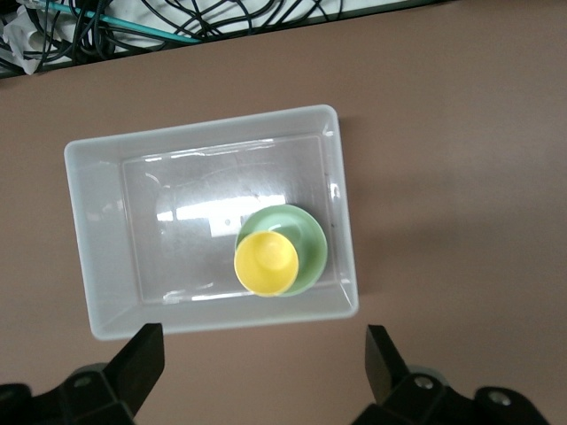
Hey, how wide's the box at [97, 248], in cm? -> 32.4 centimeters.
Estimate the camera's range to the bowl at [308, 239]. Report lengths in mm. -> 446 millimeters.
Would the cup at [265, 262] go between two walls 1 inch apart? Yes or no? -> No.
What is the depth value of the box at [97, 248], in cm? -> 43.7 centimeters.
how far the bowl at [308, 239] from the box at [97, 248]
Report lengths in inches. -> 10.7 inches.
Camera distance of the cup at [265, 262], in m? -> 0.413 meters.
